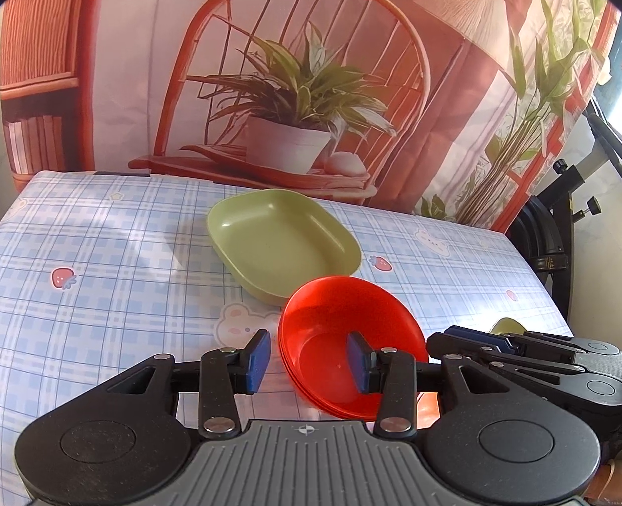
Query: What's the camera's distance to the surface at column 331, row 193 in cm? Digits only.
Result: 57
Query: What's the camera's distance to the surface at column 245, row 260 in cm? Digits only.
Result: 30
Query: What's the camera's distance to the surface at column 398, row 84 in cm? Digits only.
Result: 43
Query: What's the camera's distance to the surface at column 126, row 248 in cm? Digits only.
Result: 26
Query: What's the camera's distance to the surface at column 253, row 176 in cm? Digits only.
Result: 50
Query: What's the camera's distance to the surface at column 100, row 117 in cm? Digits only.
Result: 34
